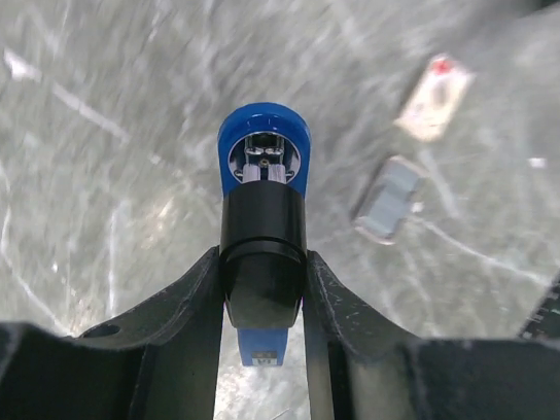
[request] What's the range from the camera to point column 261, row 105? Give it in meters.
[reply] 0.149 m
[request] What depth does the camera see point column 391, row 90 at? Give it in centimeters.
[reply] 29.9 cm
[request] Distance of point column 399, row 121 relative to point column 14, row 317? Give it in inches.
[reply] 12.0 in
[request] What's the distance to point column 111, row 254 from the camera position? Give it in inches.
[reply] 11.0 in
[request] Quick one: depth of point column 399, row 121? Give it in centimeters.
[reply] 30.0 cm
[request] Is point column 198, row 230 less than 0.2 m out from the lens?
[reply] no
